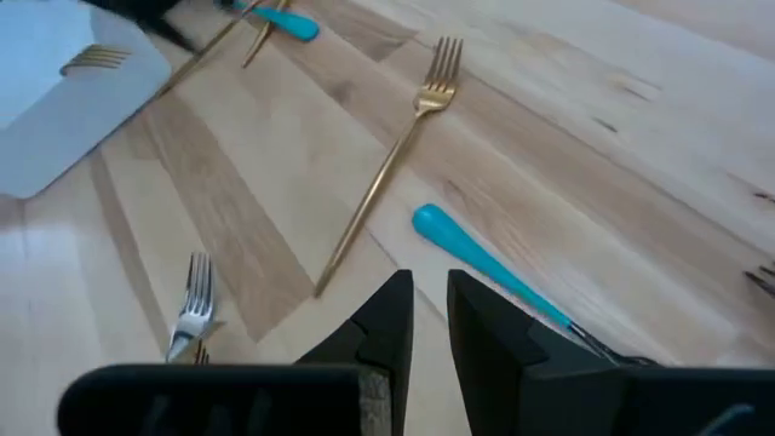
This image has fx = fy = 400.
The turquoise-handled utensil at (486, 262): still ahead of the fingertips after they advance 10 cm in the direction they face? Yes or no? No
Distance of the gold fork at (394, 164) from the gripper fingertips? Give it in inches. 5.8 in
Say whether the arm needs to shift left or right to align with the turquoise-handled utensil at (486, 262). Right
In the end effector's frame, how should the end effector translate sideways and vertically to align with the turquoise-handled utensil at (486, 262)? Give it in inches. Right by 1.4 in; down by 1.4 in
